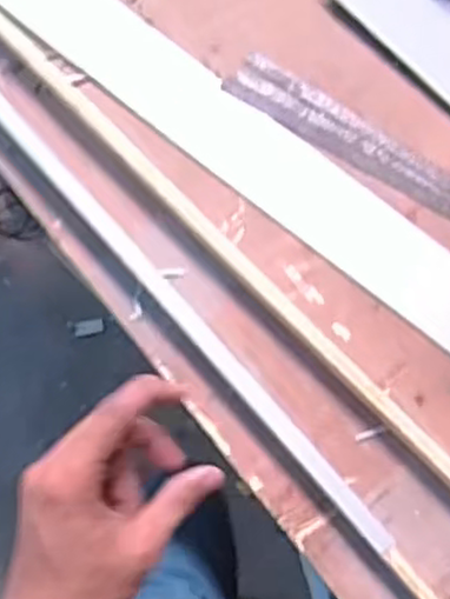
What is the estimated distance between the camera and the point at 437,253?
0.58 metres

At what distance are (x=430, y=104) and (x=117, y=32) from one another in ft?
0.73

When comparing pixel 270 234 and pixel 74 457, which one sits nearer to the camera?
pixel 74 457

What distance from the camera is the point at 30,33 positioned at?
0.60 meters

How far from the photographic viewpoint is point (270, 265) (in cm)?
57.1

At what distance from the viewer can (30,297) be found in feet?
4.54

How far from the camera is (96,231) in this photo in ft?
1.83

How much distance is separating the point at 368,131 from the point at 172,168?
5.44 inches

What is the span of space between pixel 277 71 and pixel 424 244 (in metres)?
0.16

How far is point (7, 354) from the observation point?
138.0 centimetres

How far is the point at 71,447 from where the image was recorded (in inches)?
16.01

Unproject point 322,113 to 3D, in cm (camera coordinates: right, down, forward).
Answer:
(6.8, -12.9, 59.9)

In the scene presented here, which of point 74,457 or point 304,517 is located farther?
point 304,517

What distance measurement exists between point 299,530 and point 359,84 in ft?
1.02

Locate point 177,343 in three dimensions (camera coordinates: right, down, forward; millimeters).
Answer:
(-31, 29, 549)

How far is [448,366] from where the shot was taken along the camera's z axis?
21.87 inches

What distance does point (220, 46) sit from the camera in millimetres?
611

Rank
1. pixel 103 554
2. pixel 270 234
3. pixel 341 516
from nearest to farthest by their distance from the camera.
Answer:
pixel 103 554, pixel 341 516, pixel 270 234

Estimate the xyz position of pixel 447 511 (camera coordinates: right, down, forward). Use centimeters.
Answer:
(14.1, 13.5, 53.1)

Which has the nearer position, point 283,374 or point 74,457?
point 74,457

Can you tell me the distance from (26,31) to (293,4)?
0.621ft

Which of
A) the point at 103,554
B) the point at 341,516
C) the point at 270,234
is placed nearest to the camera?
the point at 103,554

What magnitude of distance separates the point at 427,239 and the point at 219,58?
19.2 centimetres
